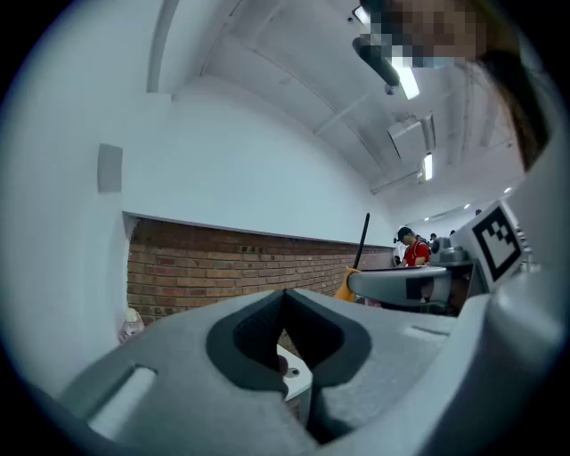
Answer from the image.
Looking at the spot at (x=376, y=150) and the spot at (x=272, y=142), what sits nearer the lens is the spot at (x=272, y=142).
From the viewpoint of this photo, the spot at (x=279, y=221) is 101 centimetres away.
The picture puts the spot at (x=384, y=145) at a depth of 216 centimetres.
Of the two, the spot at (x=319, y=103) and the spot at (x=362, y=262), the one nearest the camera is the spot at (x=319, y=103).
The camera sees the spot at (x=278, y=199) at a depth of 106 centimetres.
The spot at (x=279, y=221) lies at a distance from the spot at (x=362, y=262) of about 181 centimetres.
